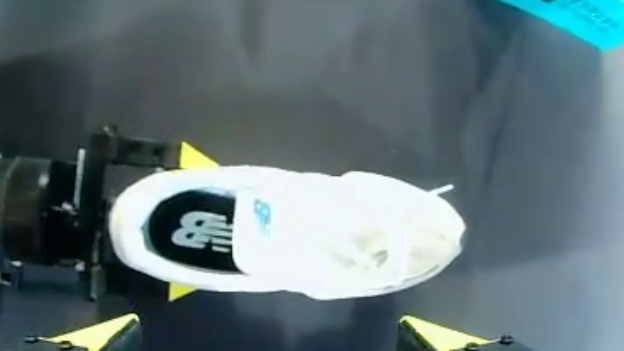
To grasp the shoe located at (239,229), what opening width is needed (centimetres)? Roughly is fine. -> About 8 cm, judging by the image.
